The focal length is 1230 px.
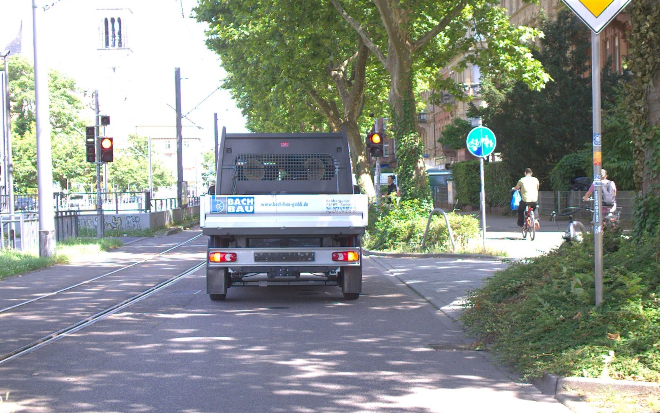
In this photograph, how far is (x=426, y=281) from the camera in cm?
1935

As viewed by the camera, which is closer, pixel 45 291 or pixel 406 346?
pixel 406 346

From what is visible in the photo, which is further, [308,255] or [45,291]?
[45,291]

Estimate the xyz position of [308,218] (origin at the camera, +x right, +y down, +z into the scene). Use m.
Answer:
(-0.26, 0.15, 15.05)

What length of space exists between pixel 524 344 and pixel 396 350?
1541 mm

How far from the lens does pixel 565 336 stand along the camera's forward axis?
951 cm

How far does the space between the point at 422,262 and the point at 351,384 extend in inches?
566

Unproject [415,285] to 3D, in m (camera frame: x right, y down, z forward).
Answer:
(1.32, 1.21, 19.09)

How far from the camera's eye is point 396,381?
949 centimetres

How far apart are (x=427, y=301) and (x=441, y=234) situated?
10.4m

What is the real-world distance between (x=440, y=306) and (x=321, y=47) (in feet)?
77.1

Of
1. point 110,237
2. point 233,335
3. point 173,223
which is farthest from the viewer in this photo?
point 173,223

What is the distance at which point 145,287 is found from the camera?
18639 millimetres

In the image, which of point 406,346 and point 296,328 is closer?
point 406,346

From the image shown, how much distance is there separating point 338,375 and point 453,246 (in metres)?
15.9

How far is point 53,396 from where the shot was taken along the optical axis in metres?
9.00

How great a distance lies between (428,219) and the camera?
27.2 meters

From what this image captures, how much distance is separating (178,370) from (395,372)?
1.83m

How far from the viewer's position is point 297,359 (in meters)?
10.9

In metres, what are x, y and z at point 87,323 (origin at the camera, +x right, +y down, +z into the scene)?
(-2.72, 1.31, 13.87)

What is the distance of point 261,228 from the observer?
14996 millimetres

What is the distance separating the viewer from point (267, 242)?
1755cm

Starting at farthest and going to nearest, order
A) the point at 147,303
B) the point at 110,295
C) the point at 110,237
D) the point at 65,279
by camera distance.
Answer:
the point at 110,237 → the point at 65,279 → the point at 110,295 → the point at 147,303
